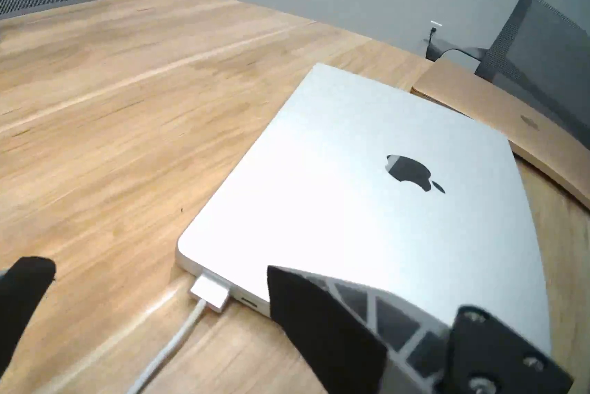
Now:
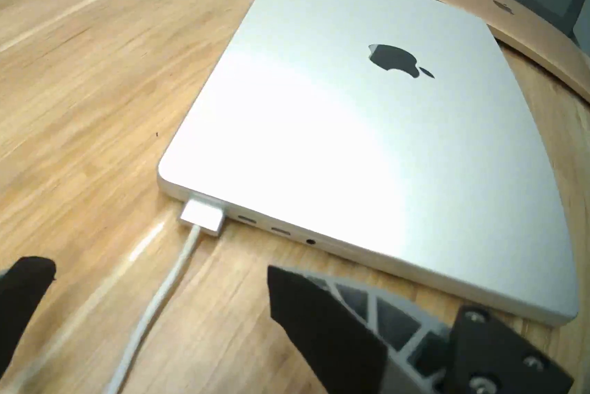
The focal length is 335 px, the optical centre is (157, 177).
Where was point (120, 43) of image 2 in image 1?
[163, 120]
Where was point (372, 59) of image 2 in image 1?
[388, 169]
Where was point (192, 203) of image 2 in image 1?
[202, 278]
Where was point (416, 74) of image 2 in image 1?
[428, 188]
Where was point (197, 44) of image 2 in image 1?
[231, 132]
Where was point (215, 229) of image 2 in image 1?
[219, 306]
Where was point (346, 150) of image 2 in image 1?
[349, 252]
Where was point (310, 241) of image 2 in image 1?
hidden
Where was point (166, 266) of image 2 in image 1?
[171, 331]
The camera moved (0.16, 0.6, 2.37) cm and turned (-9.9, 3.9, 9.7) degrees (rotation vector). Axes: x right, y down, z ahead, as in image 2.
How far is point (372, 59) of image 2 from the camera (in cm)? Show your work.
Same point in image 1: (388, 169)
Lens distortion: too large to triangulate
Estimated depth ≈ 20.7 cm
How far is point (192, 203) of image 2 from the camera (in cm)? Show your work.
Same point in image 1: (202, 278)
Lens distortion: small
Without the rotation = (202, 278) rotated by (9.9, -3.9, -9.7) degrees = (189, 210)
Parallax in y = 210 − 203 = 7 px, too small to triangulate
Estimated depth ≈ 14.9 cm
